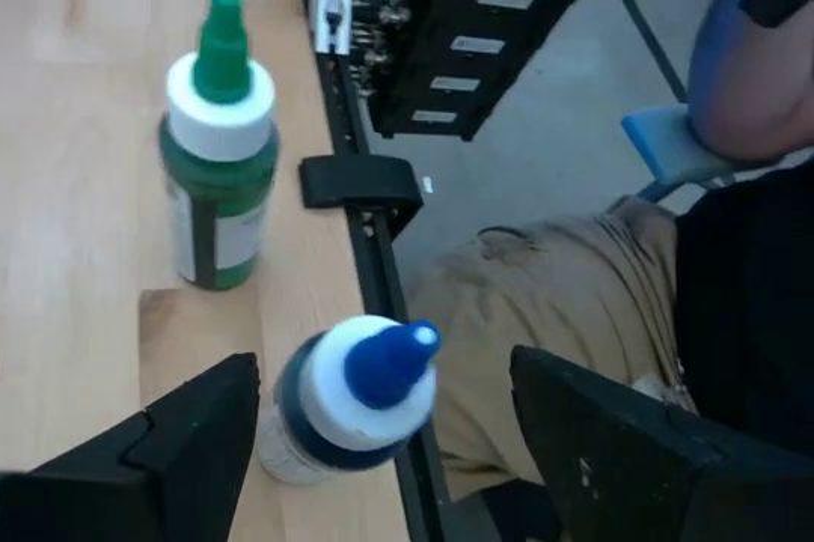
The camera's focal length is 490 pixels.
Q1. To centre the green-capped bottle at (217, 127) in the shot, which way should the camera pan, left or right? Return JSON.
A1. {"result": "left"}

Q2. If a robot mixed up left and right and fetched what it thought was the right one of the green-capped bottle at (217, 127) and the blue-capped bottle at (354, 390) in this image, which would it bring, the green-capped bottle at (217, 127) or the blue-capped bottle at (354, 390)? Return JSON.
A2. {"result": "the green-capped bottle"}

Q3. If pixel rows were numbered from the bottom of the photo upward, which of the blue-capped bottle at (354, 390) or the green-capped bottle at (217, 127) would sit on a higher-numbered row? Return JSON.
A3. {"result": "the green-capped bottle"}

